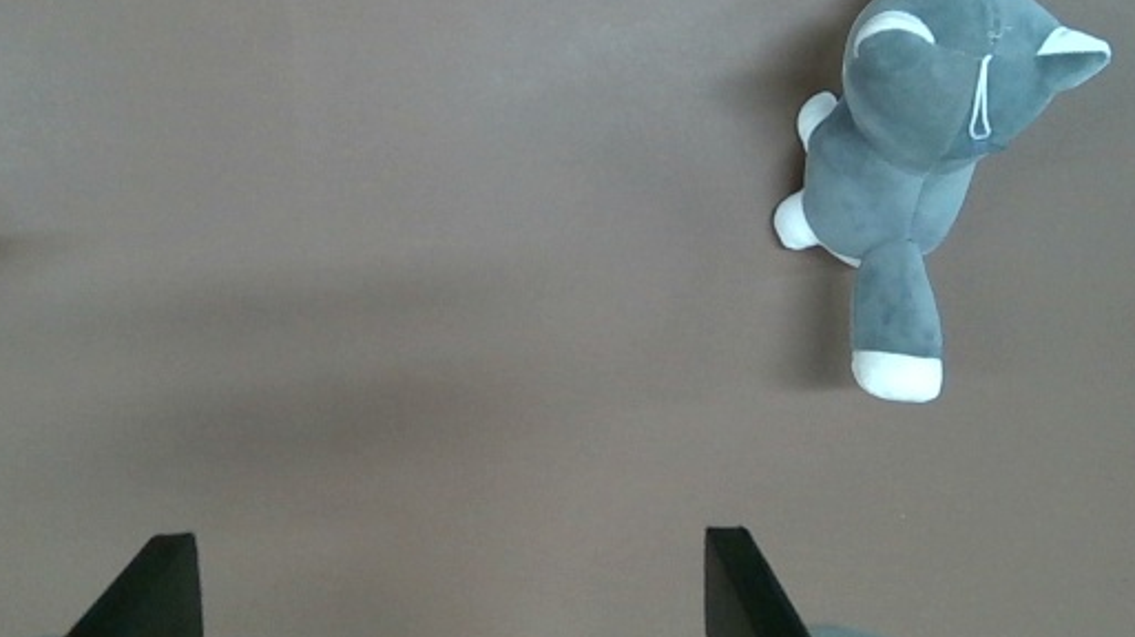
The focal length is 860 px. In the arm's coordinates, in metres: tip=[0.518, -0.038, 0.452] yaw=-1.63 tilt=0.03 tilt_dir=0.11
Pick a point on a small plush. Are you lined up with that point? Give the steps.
Small plush: pixel (954, 60)
Where the gripper would land: (492, 256)
Offset right in the picture: about 0.255 m
Offset up in the picture: about 0.122 m
Picture right, in the arm's axes = (cos(yaw), sin(yaw)) = (cos(-1.63), sin(-1.63)) = (-0.059, -0.998)
Picture up, in the arm's axes = (-sin(yaw), cos(yaw)) = (0.998, -0.059)
Move = offset right * picture right + offset up * picture up = 0.255 * (-0.059, -0.998) + 0.122 * (0.998, -0.059) = (0.107, -0.262) m
Target = tip + move = (0.518, -0.038) + (0.107, -0.262) = (0.625, -0.300) m
Distance to move = sqrt(0.107^2 + (-0.262)^2) = 0.283 m
Lined up (within 0.02 m)? 0.283 >= 0.02, so no
